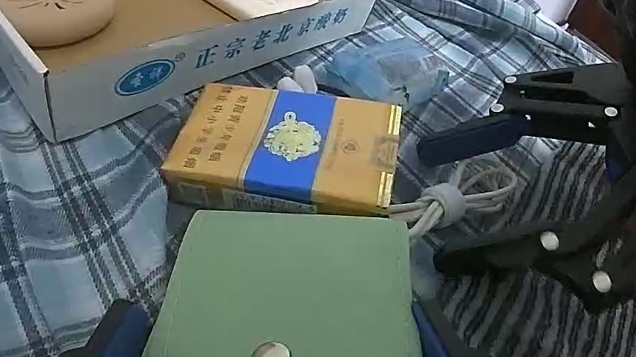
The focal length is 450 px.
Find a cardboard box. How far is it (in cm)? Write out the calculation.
Position in the image: (252, 147)
Opposite edges: (175, 142), (396, 161)
Size in pixels = √((396 − 175)² + (161 − 142)²) = 222 px
True size ≈ 8.5 cm
Distance from the camera = focal length × true size ÷ size in pixels = 450 × 8.5 ÷ 222 = 17.2 cm
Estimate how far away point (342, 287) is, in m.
0.119
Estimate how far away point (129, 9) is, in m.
0.266
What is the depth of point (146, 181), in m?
0.174
